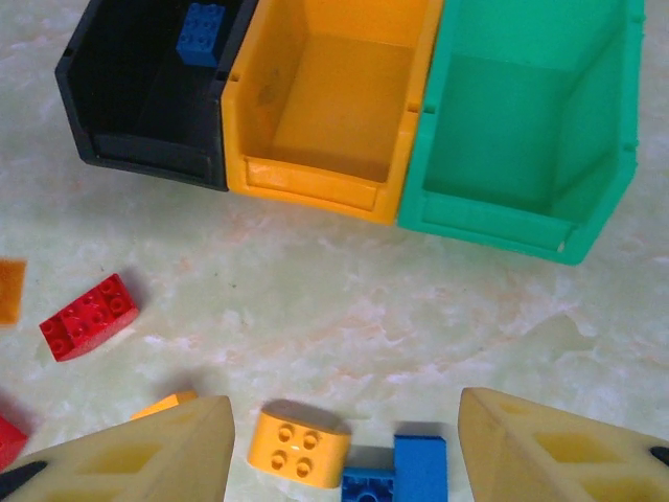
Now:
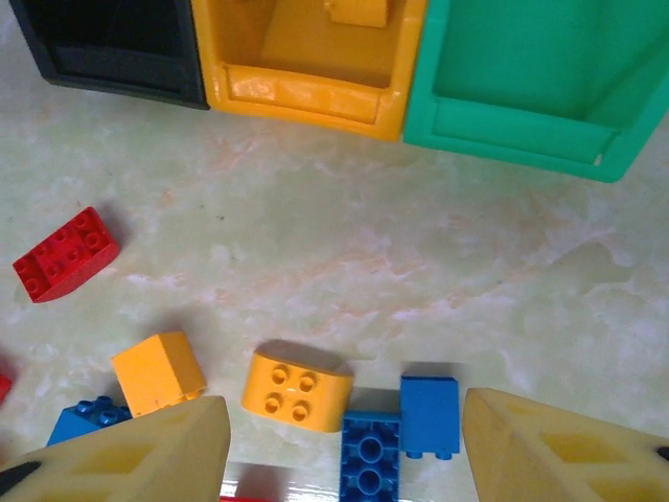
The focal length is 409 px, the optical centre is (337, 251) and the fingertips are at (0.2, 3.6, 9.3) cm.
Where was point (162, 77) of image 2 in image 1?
[188, 164]
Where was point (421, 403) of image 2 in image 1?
[413, 460]
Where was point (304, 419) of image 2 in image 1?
[307, 476]
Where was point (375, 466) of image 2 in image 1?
out of view
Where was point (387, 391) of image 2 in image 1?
[381, 449]
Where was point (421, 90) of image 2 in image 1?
[413, 186]
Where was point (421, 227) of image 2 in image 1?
[412, 298]
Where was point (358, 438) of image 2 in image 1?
[355, 494]
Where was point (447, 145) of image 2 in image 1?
[435, 231]
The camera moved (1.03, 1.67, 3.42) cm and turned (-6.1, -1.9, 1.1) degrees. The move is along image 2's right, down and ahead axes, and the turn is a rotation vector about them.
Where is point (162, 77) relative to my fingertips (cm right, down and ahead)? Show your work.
In image 1: (188, 164)
Lens distortion: small
Corrected for the turn = (188, 164) rotated by (6.1, 1.9, -1.1) degrees = (197, 121)
Parallax in y = 121 - 77 = 44 px
Pixels from centre = 121 - 251 = -130 px
Depth = (focal length * move down - pixels from centre * move ahead) / parallax = (409 * 1.67 - (-130) * 3.42) / 44 = (683.03 - (-444.6)) / 44 = 1127.63 / 44 = 25.6 cm
Right of the camera: about -11.1 cm
Down from the camera: about -11.1 cm
From the fingertips = (right, down, depth) - fingertips = (-11.1, -11.1, 25.6) - (0.2, 3.6, 9.3) = (-11.3, -14.7, 16.3) cm
If I closed now, would that point be between the fingertips? no
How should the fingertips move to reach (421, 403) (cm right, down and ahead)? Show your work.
In image 1: (413, 460)
Lens distortion: small
Corrected for the turn = (413, 460) rotated by (6.1, 1.9, -1.1) degrees = (427, 407)
Parallax in x = 427 - 421 = 6 px, too small to triangulate
Estimated depth: about 22.4 cm
Right of the camera = (x - centre x) * depth / focal length = (421 - 337) * 22.4 / 409 = 4.6 cm
Down from the camera = (y - centre y) * depth / focal length = (403 - 251) * 22.4 / 409 = 8.3 cm
From the fingertips = (right, down, depth) - fingertips = (4.6, 8.3, 22.4) - (0.2, 3.6, 9.3) = (4.4, 4.7, 13.1) cm
If I closed now, would that point be between the fingertips? no
